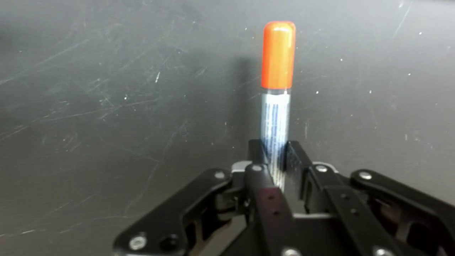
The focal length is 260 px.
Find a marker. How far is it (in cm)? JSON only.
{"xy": [278, 48], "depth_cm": 14.6}
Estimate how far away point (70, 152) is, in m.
0.21
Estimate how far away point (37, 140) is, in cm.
20.5
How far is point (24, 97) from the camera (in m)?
0.19
